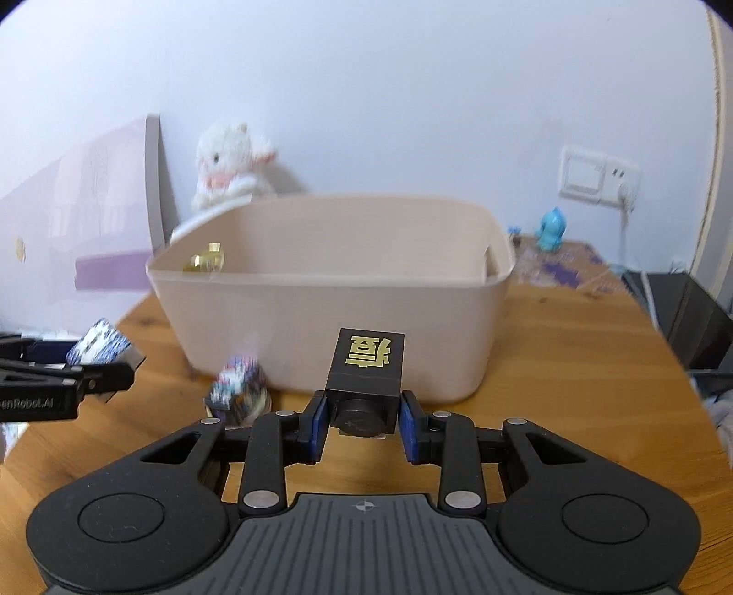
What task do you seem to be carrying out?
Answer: Putting small items into a bin
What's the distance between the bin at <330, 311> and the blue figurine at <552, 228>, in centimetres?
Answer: 47.0cm.
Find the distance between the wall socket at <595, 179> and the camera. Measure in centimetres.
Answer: 49.1cm.
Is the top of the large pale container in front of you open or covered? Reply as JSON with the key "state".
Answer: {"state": "open"}
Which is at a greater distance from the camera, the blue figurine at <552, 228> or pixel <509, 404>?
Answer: The blue figurine at <552, 228>.
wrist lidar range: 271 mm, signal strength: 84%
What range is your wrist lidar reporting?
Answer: 271 mm
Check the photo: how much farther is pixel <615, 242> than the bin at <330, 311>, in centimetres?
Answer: 33.6cm.
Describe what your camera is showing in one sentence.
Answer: My black gripper holds a small black box with gold lettering in front of a large pale bin on a wooden table, with another gripper at the left, a white plush toy behind and a small blue figurine near the wall.
